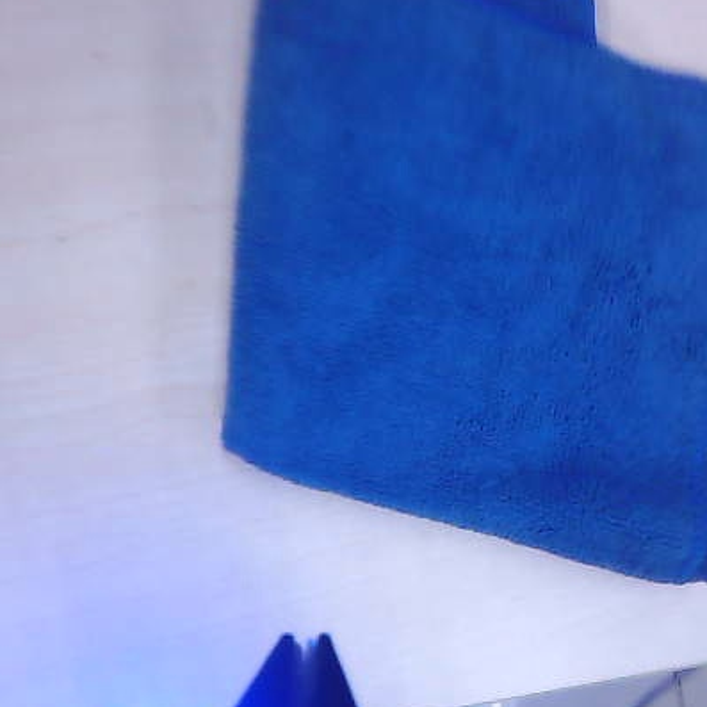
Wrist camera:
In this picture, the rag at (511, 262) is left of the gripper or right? Right.
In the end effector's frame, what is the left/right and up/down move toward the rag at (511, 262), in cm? 4.8 cm to the right, 3.6 cm down.
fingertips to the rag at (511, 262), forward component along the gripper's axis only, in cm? 17.3 cm.
